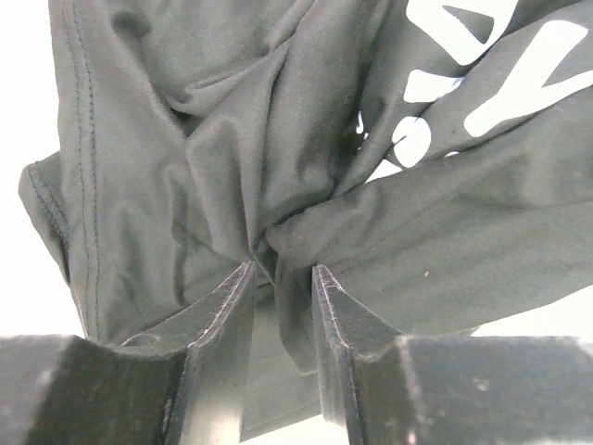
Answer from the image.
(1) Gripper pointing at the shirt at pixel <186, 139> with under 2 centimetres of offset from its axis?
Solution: Nope
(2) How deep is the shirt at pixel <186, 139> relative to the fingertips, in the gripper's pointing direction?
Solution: About 0.056 metres
